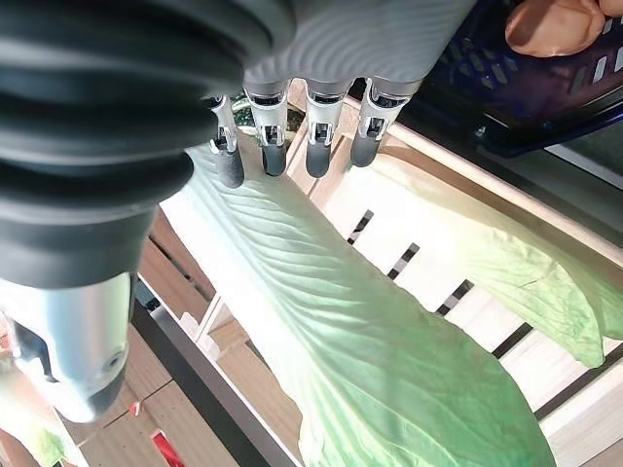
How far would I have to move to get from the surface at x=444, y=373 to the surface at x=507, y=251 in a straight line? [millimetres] 218 millimetres
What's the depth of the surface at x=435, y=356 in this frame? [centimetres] 15.1 centimetres
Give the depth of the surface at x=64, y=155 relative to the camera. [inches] 1.8 inches
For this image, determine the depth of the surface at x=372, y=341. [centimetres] 15.0 centimetres
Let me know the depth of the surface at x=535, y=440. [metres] 0.143 metres
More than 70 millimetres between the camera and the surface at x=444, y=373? yes
